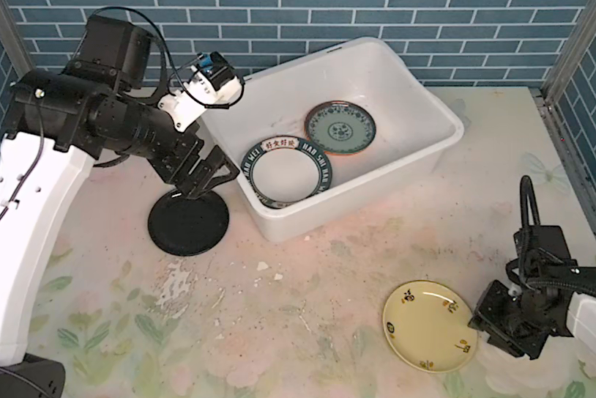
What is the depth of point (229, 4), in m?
1.093
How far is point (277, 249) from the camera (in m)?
0.980
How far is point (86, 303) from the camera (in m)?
0.915
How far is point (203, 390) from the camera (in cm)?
82.8
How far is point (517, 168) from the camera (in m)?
1.114
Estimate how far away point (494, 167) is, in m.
1.105
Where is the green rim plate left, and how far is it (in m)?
(283, 172), 1.068 m
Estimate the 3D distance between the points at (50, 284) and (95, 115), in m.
0.590
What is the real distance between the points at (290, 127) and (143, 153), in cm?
60.5
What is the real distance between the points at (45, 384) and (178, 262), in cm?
50.5
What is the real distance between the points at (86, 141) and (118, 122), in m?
0.046
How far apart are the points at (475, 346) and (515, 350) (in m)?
0.092
